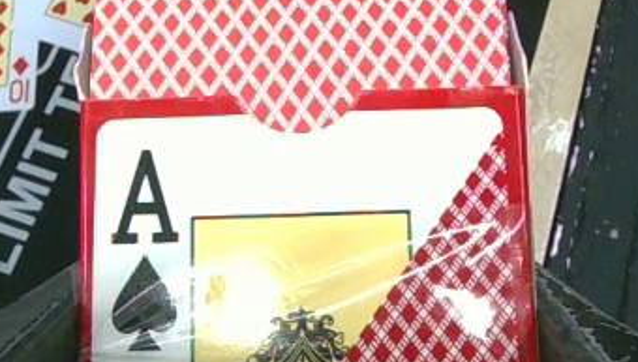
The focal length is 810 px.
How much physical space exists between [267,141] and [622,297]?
1.115ft

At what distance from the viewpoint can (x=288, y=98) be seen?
11.7 centimetres

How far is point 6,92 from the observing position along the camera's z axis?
446 millimetres

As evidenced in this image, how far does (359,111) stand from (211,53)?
2.4cm

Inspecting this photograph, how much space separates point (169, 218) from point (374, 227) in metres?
0.03

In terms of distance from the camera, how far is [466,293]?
0.11 m

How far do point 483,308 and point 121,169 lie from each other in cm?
5.4

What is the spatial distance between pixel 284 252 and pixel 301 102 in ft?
0.07

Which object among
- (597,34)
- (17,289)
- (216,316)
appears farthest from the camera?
(597,34)

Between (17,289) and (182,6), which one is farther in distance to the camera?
(17,289)

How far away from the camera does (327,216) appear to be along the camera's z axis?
0.11m

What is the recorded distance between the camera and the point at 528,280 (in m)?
0.11

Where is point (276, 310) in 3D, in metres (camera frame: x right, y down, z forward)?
(-0.005, 0.017, 0.111)

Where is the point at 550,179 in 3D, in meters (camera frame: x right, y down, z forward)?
(0.125, -0.001, 0.429)

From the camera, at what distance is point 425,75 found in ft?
0.38

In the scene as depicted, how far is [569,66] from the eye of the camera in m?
0.45

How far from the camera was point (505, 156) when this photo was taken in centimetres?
11.3

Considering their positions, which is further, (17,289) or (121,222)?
(17,289)

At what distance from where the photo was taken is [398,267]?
0.363 feet

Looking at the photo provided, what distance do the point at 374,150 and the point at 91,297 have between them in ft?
0.15

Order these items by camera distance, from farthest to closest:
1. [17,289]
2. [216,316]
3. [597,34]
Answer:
1. [597,34]
2. [17,289]
3. [216,316]

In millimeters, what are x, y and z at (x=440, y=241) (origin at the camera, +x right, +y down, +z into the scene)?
(17, 8, 111)

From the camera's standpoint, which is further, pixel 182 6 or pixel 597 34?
pixel 597 34
